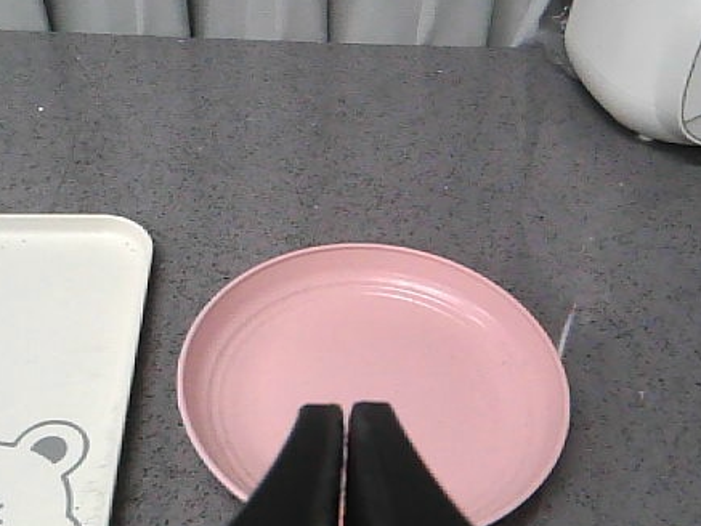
Is the pink plate seen at (380, 337) at a distance of less than 670 millimeters from the tips of the gripper fingers?
=> yes
